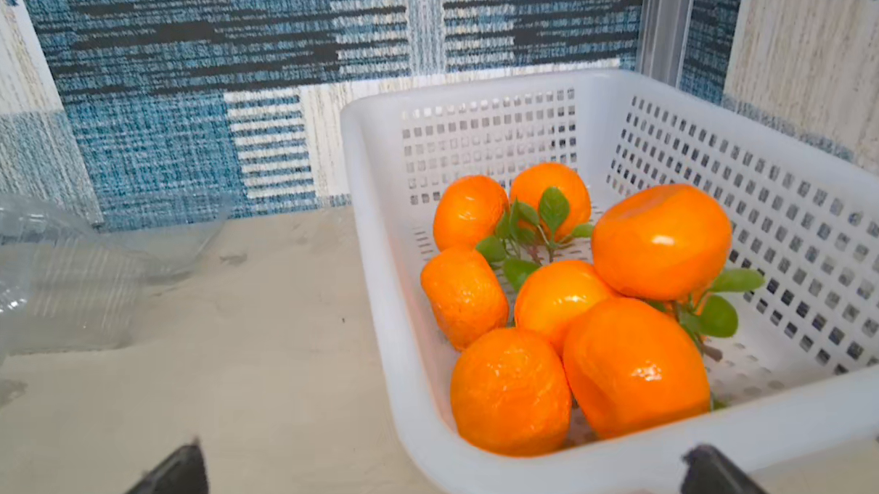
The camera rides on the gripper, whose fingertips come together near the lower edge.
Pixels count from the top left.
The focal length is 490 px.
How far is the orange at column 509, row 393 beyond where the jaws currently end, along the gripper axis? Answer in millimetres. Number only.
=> 99
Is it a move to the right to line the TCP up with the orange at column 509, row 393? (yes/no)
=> Yes.
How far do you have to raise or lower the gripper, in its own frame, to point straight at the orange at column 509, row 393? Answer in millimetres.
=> down 81
